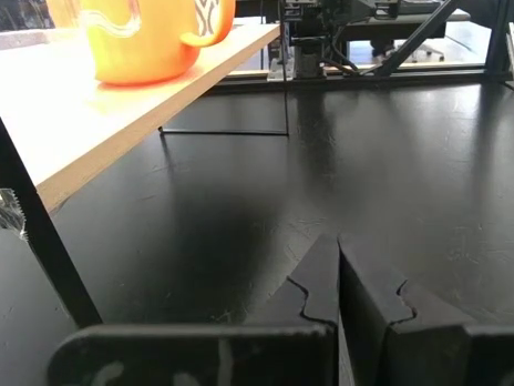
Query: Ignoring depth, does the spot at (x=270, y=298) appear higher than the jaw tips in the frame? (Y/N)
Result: N
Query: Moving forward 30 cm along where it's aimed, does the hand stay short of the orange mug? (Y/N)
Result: N
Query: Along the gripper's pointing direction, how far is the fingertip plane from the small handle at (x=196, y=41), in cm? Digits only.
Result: 14.8
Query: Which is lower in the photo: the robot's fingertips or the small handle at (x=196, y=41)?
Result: the robot's fingertips
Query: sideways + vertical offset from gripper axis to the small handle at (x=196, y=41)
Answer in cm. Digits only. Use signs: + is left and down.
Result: [+7.9, -6.6]
